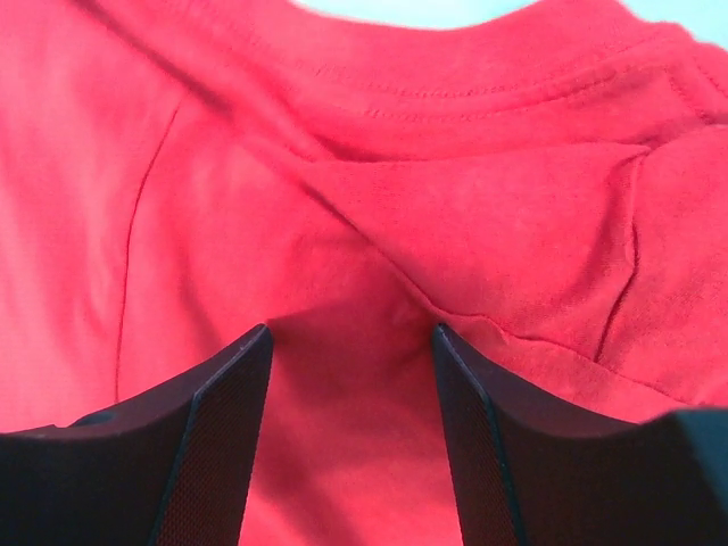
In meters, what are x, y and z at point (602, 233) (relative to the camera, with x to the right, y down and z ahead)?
(0.074, -0.013, 0.139)

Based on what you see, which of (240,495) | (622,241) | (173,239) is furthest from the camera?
(173,239)

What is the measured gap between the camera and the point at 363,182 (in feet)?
0.475

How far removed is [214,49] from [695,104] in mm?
152

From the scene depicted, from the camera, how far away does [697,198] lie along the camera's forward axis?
13.2cm

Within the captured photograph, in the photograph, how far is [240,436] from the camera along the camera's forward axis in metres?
0.113

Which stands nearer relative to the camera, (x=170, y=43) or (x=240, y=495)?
(x=240, y=495)

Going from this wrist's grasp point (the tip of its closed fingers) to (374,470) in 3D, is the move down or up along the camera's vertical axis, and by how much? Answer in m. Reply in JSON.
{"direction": "down", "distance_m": 0.050}

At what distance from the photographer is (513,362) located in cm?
14.5

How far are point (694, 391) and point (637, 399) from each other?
0.017 metres

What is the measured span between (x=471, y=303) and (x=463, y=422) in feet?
0.161

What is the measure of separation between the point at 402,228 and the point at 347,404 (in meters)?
0.064

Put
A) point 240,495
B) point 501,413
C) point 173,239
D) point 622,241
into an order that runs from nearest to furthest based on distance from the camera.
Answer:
point 501,413
point 240,495
point 622,241
point 173,239

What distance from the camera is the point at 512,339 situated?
0.471 ft

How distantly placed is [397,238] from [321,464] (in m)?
0.086

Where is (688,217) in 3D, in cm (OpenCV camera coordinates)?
(9.7, -1.7, 13.3)

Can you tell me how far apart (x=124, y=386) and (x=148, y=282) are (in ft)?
0.139

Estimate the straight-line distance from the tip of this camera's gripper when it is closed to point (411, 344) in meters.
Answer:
0.021

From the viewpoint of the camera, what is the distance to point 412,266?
0.143m

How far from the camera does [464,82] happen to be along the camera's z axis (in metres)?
0.139

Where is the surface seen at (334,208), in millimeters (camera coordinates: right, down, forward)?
(-11, -22, 148)

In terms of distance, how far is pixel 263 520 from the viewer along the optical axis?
0.530 feet

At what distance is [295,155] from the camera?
149 mm

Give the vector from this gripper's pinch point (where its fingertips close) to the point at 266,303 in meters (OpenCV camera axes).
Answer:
(-0.029, -0.010, 0.005)

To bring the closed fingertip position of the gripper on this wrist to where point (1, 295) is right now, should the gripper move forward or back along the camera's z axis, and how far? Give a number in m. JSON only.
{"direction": "forward", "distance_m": 0.022}

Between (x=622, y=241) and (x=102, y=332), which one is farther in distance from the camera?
(x=102, y=332)
